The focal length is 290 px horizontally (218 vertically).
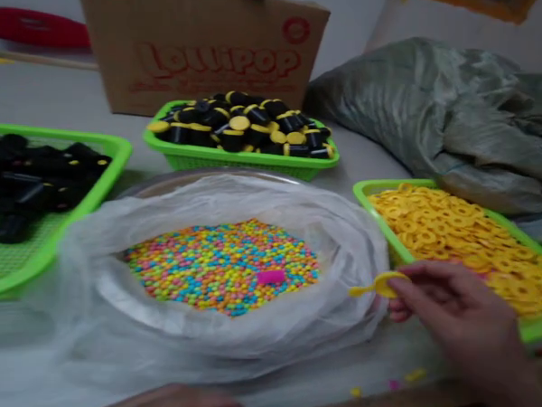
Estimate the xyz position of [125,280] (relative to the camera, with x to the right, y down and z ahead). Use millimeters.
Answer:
(-137, 97, 305)

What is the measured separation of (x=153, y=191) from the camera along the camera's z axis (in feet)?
1.325

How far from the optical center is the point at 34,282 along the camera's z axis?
1.028 feet

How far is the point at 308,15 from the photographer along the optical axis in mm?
579

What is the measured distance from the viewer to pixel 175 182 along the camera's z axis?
43.0cm

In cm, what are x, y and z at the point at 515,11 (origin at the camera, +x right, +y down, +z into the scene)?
(130.7, -137.0, 133.6)

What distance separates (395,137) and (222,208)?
1.800ft

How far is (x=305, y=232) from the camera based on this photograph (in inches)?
15.45

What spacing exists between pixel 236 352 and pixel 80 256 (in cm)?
18.2

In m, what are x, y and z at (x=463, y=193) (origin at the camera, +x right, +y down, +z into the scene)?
(0.357, -0.025, 0.497)

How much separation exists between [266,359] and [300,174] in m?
0.399

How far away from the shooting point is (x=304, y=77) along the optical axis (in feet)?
2.291

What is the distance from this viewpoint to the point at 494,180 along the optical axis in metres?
0.457

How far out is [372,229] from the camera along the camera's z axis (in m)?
0.349

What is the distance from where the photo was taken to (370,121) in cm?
79.6
